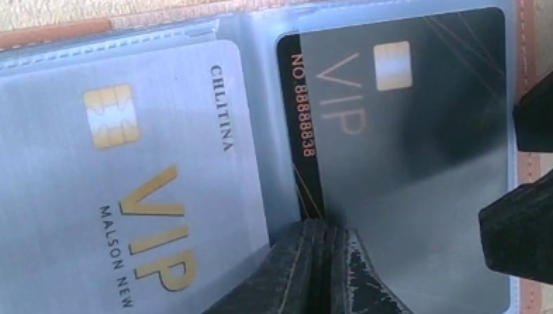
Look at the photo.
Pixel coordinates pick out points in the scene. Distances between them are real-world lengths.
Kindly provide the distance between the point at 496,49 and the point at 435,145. approximately 2.8 cm
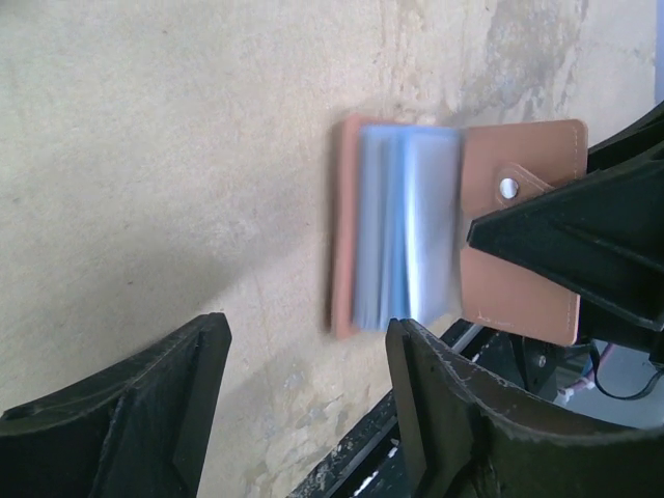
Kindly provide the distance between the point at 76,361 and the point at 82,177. approximately 6.0 cm
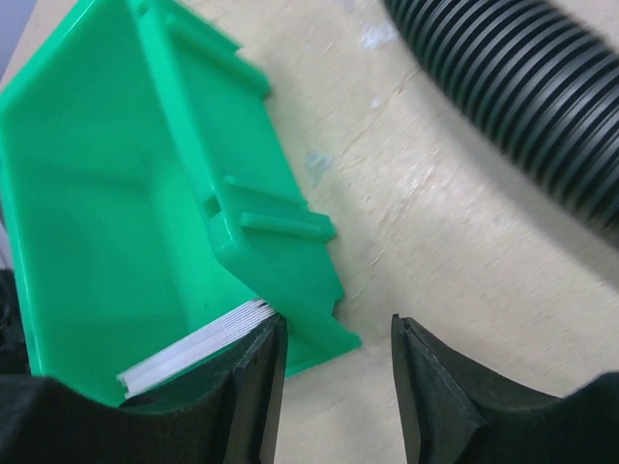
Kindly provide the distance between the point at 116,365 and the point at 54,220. approximately 7.9 cm
